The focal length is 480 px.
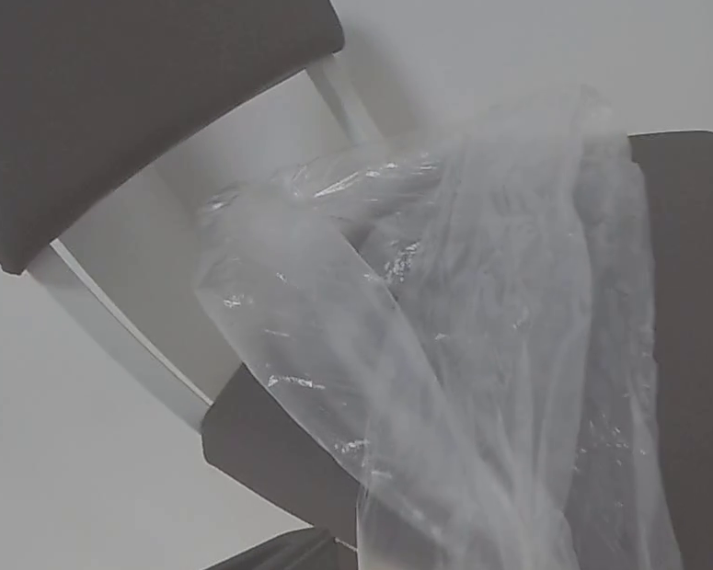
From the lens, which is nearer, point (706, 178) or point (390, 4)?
point (706, 178)

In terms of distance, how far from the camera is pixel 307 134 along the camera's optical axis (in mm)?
665

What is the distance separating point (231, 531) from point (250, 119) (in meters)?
0.54

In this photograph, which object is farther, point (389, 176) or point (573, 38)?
point (573, 38)

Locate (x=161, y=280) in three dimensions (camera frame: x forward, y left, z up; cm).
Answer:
(54.7, 21.7, 0.5)

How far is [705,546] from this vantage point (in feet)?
0.42

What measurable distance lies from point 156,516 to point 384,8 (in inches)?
27.96

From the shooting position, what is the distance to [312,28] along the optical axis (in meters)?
0.47

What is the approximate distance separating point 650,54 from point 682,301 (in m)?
0.66

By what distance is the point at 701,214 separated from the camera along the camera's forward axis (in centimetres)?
24.6

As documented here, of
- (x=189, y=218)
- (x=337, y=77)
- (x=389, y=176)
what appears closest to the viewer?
(x=389, y=176)

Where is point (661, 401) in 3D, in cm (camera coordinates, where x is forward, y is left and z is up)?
(17.6, -13.1, -5.3)

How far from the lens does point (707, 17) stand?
60.2 centimetres

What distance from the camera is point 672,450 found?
6.18 inches

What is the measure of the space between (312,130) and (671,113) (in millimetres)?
610

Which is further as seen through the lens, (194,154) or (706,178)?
(194,154)

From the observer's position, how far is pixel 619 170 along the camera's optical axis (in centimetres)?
29.0

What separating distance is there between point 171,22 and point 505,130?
28.4cm

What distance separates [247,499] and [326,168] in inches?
17.10

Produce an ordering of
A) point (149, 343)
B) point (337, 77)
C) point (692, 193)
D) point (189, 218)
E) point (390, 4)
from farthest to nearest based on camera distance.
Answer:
1. point (189, 218)
2. point (390, 4)
3. point (337, 77)
4. point (149, 343)
5. point (692, 193)

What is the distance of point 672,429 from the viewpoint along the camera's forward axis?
164 mm

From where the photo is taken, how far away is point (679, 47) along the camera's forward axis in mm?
629

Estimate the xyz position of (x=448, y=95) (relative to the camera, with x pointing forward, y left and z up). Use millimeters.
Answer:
(660, -119, 275)
